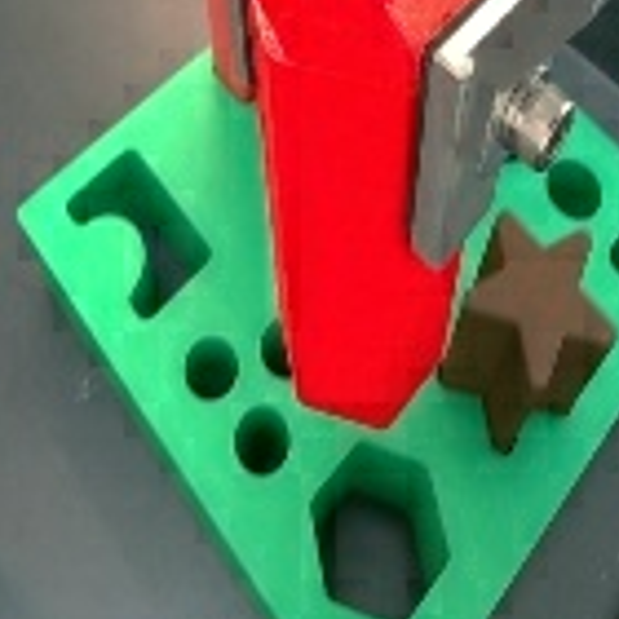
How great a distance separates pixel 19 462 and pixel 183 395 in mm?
96

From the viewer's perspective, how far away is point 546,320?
0.784 feet

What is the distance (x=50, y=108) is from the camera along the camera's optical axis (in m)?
0.394

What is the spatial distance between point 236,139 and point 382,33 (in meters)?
0.213

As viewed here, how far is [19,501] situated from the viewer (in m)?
0.315

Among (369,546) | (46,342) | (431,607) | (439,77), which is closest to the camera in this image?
(439,77)

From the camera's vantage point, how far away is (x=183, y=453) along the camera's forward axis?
0.893ft

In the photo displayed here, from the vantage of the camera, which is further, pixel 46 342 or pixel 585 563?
pixel 46 342

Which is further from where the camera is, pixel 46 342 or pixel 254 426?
pixel 46 342

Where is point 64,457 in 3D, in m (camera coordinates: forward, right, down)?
(0.323, -0.113, 0.051)

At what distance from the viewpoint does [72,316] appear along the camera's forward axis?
0.321 meters

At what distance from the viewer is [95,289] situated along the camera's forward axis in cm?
29.7

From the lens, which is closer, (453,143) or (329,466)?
(453,143)

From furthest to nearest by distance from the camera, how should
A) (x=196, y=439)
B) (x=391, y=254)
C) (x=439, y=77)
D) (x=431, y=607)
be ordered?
(x=196, y=439), (x=431, y=607), (x=391, y=254), (x=439, y=77)

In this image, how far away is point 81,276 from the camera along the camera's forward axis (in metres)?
0.299

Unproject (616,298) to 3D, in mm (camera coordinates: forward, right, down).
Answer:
(301, 135, -4)

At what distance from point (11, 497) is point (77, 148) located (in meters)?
0.148

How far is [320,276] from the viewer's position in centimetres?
15.5

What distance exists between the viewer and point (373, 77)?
11.6 cm

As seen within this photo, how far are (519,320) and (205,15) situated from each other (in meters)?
0.268

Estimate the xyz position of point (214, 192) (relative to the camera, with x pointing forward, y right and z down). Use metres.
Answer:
(0.315, -0.043, -0.041)

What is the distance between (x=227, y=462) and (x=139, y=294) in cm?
7.4
